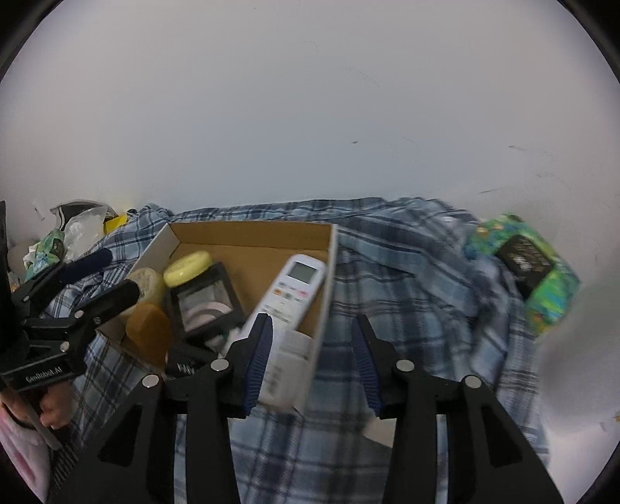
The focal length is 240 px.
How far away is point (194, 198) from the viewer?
1.223 ft

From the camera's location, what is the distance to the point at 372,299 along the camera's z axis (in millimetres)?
218

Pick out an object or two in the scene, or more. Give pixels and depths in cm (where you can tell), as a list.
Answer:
- green packet (522, 264)
- white remote (294, 291): 22.1 cm
- small white cube (382, 436): 13.4 cm
- cardboard box (248, 235): 28.1 cm
- yellow disc (188, 263): 22.1 cm
- blue plaid cloth (407, 271): 23.0 cm

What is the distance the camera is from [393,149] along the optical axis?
0.907 feet

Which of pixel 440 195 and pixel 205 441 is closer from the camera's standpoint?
pixel 205 441

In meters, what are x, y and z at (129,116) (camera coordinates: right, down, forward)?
(-0.297, -0.236, 0.254)

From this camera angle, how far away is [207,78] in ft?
0.737

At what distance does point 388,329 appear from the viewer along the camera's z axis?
0.192 meters

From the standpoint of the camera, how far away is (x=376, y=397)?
0.228ft

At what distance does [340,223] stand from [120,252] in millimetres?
346

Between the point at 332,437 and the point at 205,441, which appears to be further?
the point at 332,437

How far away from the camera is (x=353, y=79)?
0.715ft

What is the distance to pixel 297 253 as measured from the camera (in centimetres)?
27.5

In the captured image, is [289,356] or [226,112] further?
[226,112]

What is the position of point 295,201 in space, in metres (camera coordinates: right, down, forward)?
(-0.021, -0.089, 0.358)

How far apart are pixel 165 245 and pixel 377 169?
314 millimetres

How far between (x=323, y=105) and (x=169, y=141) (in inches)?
9.49

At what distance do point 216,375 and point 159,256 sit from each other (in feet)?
0.915
